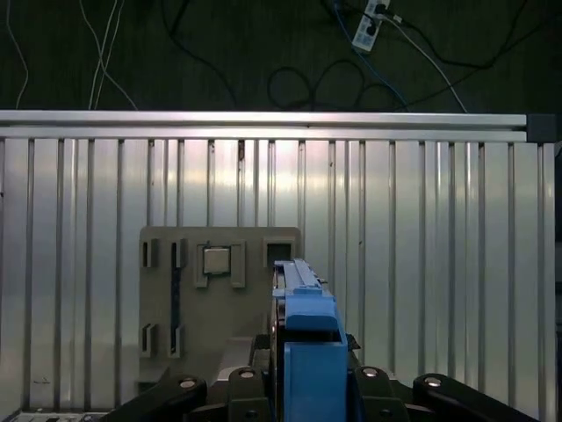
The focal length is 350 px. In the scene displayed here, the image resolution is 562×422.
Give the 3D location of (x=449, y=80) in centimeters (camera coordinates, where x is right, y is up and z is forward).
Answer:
(64.5, 51.6, 131.1)

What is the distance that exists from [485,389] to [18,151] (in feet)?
2.270

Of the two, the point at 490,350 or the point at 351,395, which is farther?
the point at 490,350

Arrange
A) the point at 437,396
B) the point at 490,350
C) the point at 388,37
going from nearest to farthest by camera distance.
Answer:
the point at 437,396 → the point at 490,350 → the point at 388,37

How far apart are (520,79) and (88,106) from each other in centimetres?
165.2

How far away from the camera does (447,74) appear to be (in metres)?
1.312

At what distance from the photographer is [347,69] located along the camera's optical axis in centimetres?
130.5

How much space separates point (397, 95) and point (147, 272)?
1180mm

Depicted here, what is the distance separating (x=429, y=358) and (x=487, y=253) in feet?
0.516

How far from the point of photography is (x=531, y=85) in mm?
1315

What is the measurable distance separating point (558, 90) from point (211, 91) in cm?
132.1

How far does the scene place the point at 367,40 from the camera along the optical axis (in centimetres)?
129.6

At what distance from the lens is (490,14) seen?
132.4 cm

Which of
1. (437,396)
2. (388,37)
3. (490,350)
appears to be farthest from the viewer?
(388,37)

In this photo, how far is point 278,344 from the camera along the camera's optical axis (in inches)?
4.69

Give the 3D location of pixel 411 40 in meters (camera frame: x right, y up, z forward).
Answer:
(0.502, 0.667, 1.313)

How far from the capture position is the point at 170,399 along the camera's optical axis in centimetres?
9.8

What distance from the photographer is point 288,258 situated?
16.93 inches

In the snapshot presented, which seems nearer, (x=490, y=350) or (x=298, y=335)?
(x=298, y=335)

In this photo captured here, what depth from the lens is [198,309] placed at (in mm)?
446

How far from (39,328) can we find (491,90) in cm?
154.7

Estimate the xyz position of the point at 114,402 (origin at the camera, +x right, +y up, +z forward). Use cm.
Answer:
(-21.5, -24.2, 44.8)

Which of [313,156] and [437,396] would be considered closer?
[437,396]
